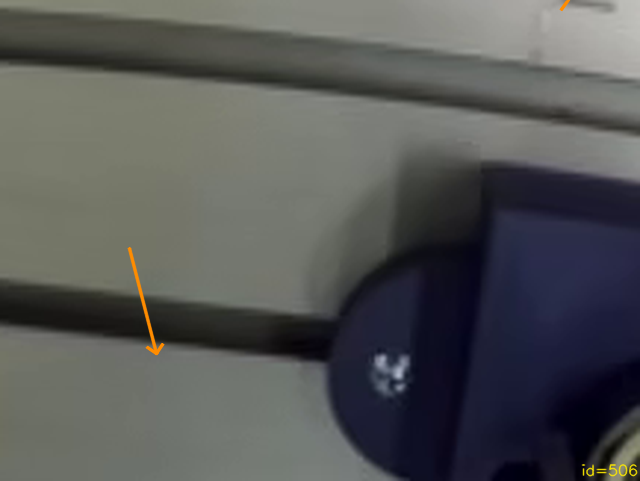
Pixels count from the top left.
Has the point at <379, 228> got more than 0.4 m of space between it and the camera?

No.

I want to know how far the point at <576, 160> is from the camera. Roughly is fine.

0.19 m.

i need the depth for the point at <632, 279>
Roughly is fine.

0.17 m.

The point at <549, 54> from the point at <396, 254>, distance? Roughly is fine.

0.04 m.

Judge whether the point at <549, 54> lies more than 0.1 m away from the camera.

Yes.

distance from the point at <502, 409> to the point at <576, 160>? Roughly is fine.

0.04 m.

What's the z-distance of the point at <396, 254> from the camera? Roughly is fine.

0.20 m.

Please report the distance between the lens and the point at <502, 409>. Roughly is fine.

0.18 m.

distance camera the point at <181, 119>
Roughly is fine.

0.19 m.

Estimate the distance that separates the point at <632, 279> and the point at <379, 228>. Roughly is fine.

0.05 m.

